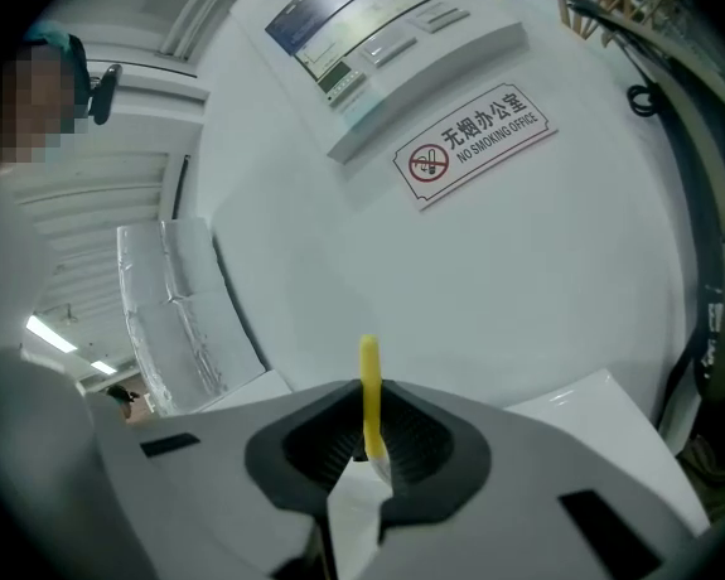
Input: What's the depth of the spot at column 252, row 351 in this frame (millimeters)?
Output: 611
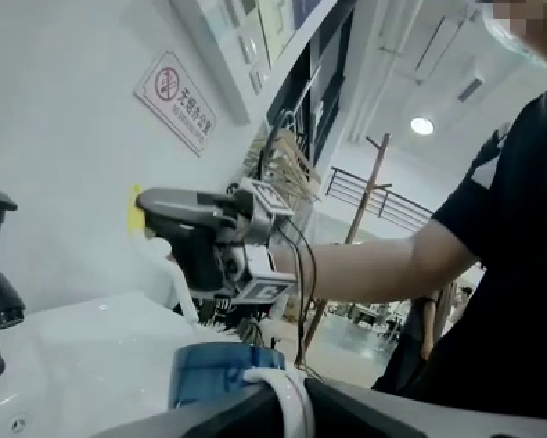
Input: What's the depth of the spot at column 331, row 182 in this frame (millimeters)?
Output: 4955
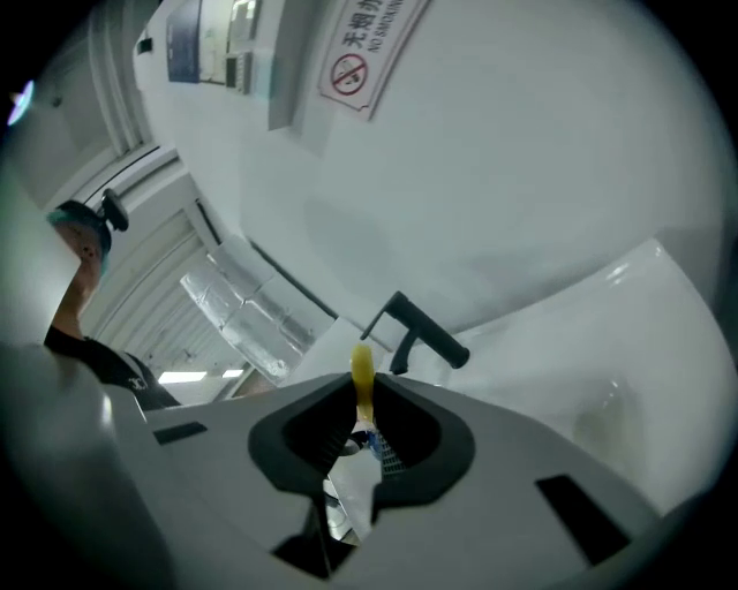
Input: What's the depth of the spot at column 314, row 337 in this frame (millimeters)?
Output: 686
